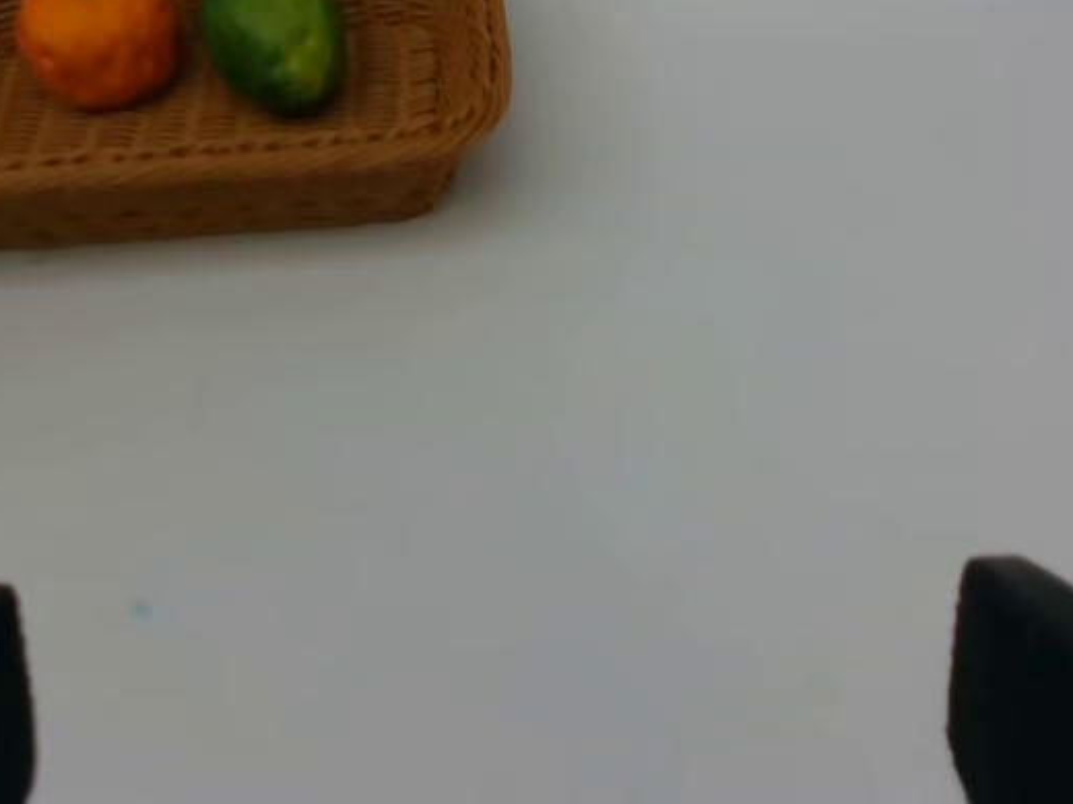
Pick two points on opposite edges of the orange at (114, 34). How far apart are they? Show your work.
Physical size ≈ 7.2 cm
Edges: (17, 34), (176, 34)
Size in pixels = 176 − 17 = 159 px
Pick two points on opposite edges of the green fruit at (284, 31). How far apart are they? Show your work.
Physical size ≈ 6.4 cm
Edges: (203, 31), (343, 31)
Size in pixels = 343 − 203 = 140 px
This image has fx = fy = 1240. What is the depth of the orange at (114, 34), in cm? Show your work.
Depth = focal length × physical size / size in pixels = 1240 × 7.2 / 159 = 56.2 cm
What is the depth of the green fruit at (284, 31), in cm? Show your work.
Depth = focal length × physical size / size in pixels = 1240 × 6.4 / 140 = 56.7 cm
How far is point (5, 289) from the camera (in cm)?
52.9
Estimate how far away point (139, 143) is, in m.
0.589
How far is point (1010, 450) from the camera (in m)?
0.430
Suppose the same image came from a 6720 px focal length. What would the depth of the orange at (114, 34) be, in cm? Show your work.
Depth = focal length × physical size / size in pixels = 6720 × 7.2 / 159 = 304.3 cm
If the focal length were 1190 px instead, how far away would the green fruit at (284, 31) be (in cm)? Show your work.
Depth = focal length × physical size / size in pixels = 1190 × 6.4 / 140 = 54.4 cm
